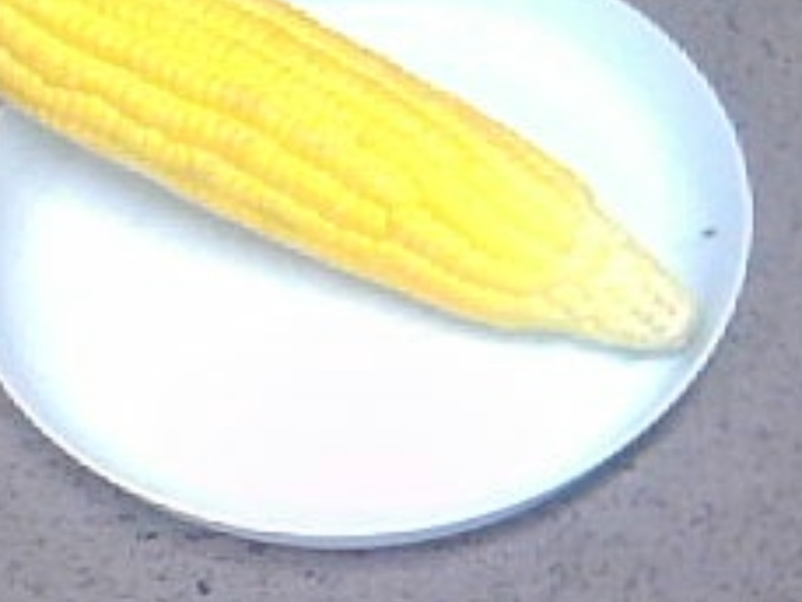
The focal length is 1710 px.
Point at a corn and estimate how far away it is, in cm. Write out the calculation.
Location: (159, 61)
Opposite edges: (284, 240), (380, 57)
Apparent span = √((380 - 284)² + (240 - 57)²) = 207 px
Real span ≈ 4.5 cm
Distance from the camera = focal length · real span / apparent span = 1710 · 4.5 / 207 = 37.2 cm
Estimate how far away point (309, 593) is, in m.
0.368
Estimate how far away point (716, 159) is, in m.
0.402
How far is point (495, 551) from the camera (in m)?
0.371
